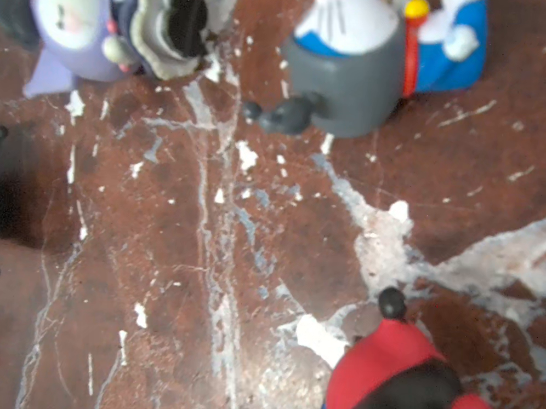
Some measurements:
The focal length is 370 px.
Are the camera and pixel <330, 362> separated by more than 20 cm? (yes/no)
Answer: no
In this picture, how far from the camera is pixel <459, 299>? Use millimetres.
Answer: 85 mm, roughly.
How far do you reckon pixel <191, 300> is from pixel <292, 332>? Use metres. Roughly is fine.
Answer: ~0.04 m
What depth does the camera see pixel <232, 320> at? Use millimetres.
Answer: Close to 120 mm.
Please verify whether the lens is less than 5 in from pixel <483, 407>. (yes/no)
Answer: yes
